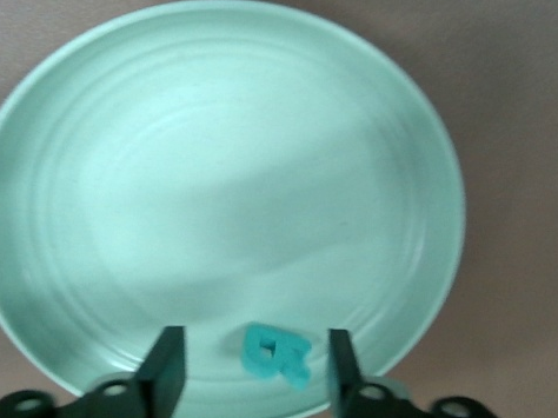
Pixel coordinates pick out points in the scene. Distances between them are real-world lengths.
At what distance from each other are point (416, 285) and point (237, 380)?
4.15 inches

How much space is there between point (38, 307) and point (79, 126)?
0.279ft

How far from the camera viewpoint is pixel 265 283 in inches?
8.91

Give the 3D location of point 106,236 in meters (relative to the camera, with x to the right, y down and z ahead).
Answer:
(-0.078, 0.012, 0.207)

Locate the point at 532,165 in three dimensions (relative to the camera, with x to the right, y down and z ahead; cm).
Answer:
(12.4, -2.1, 21.9)

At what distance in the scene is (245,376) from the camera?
0.243 meters

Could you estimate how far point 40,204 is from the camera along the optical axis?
7.61 inches

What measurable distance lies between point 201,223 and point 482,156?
135 mm

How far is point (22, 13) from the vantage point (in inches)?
6.64

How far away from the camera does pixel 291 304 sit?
233 millimetres

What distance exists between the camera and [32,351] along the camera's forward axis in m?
0.201

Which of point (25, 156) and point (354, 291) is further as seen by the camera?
point (354, 291)

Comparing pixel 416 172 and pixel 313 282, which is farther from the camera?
pixel 313 282

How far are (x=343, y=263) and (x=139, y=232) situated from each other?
0.098 metres

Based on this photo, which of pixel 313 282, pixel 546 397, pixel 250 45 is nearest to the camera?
pixel 250 45

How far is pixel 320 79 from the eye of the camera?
184 mm

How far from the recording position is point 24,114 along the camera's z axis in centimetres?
16.4

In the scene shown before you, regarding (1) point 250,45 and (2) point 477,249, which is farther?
(2) point 477,249

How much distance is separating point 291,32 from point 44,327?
0.548 feet

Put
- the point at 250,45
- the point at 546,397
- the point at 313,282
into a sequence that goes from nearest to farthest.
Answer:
the point at 250,45, the point at 313,282, the point at 546,397

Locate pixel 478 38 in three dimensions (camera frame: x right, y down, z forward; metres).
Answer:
(0.085, -0.073, 0.190)

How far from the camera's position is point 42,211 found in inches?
7.69

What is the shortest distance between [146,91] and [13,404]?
11.8 cm
